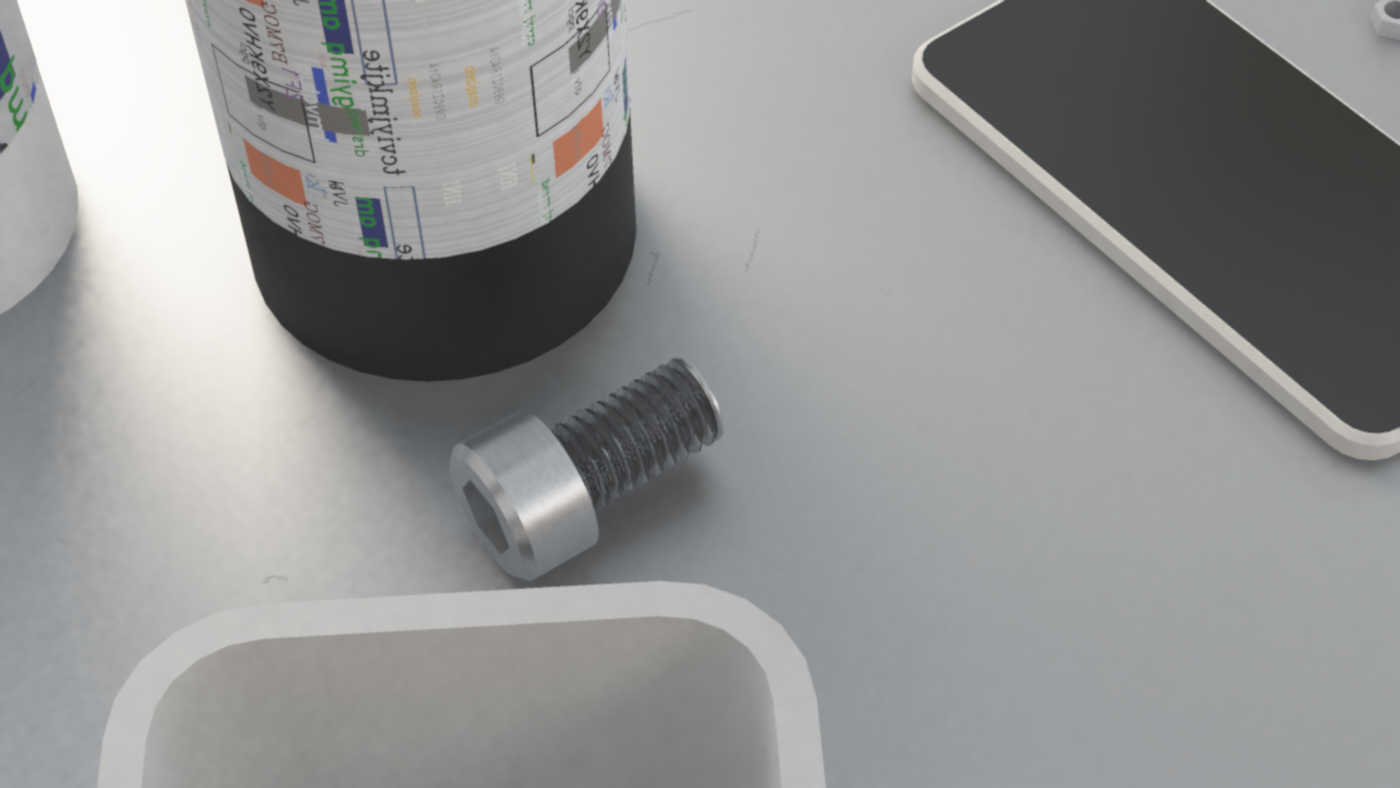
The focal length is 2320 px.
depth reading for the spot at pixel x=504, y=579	471 mm
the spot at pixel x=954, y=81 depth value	547 mm
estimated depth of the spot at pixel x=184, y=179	542 mm
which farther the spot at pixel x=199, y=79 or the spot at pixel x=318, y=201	The spot at pixel x=199, y=79
